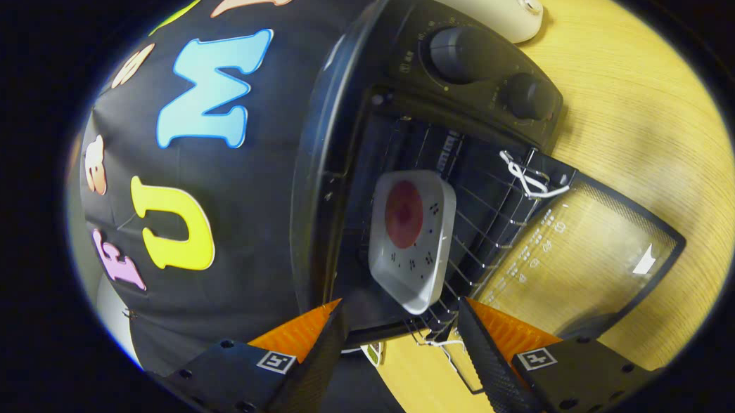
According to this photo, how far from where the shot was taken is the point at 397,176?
0.255m

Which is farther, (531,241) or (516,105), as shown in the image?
(531,241)

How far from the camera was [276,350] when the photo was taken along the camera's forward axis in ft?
0.248

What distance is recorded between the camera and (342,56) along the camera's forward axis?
0.267 feet

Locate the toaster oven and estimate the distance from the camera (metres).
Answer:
(400, 185), 0.250 metres

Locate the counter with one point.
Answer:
(639,115)

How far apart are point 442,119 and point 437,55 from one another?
39mm

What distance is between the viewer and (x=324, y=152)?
0.318 feet

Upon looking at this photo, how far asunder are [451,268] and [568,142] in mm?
183

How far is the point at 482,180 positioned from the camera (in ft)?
0.584

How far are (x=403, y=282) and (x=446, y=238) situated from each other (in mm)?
81

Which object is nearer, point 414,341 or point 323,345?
point 323,345

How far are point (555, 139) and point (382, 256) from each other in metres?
0.247

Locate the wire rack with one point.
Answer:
(491,227)

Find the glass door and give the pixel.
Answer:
(583, 255)

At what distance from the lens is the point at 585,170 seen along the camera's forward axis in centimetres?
11.8

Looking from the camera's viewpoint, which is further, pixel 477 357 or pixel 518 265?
pixel 518 265

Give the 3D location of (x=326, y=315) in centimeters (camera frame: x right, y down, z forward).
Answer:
(-2.8, 7.5, 12.2)

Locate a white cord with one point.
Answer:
(529, 183)

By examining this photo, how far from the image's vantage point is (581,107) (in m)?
0.116

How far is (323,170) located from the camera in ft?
0.331

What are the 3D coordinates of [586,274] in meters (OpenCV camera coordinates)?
(0.169, 0.064, 0.106)

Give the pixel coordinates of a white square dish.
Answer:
(411, 238)
